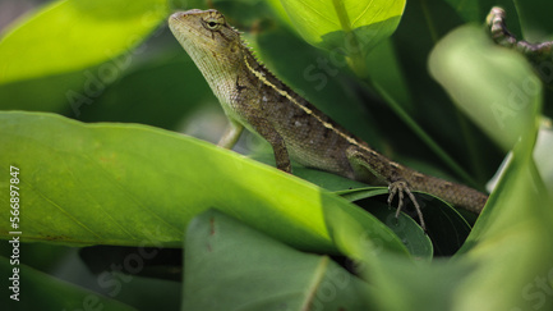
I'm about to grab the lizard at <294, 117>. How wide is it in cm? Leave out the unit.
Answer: 2
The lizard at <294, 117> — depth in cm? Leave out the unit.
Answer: 25
